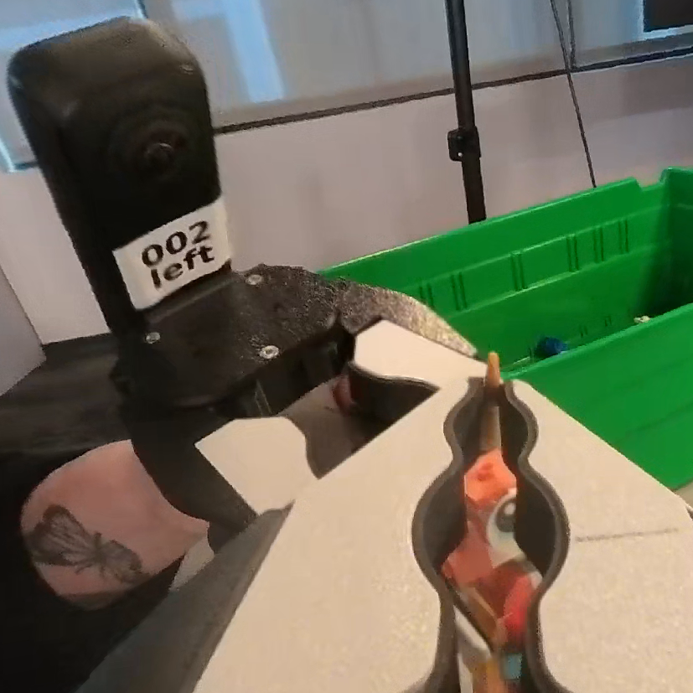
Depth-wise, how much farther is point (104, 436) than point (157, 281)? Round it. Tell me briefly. by 7 ft
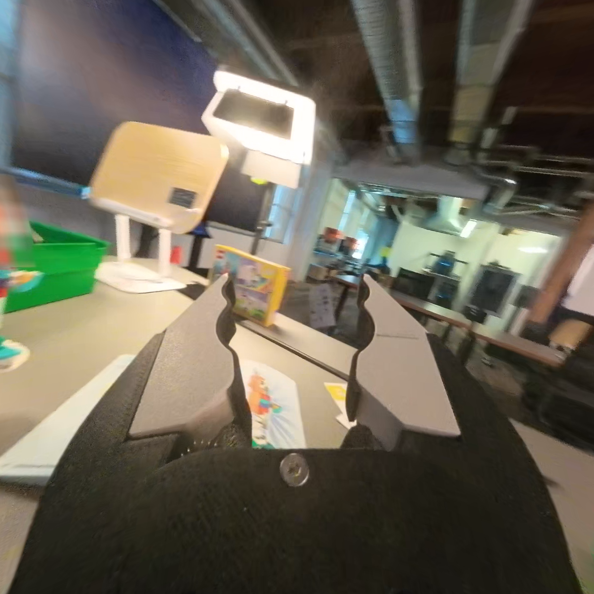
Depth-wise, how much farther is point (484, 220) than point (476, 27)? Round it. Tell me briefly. by 9 ft
